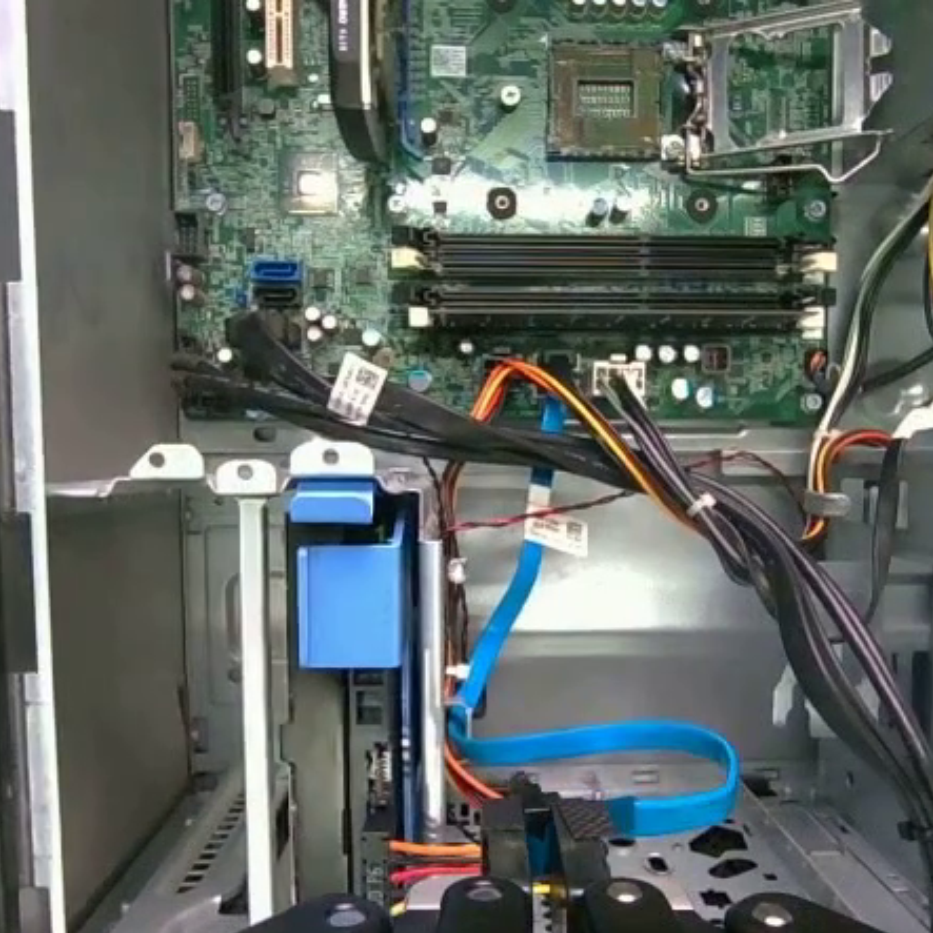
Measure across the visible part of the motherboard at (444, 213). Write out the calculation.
Real size ≈ 24.2 cm
Edges: (175, 213), (830, 213)
Apparent size = 830 − 175 = 655 px
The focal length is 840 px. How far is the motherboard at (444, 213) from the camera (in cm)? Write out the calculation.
Depth = focal length × real size ÷ apparent size = 840 × 24.2 ÷ 655 = 31.0 cm
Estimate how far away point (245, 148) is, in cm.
30.5
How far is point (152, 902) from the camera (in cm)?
22.2
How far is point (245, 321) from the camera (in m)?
0.264
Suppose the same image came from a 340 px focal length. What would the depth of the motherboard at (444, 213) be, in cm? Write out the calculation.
Depth = focal length × real size ÷ apparent size = 340 × 24.2 ÷ 655 = 12.6 cm
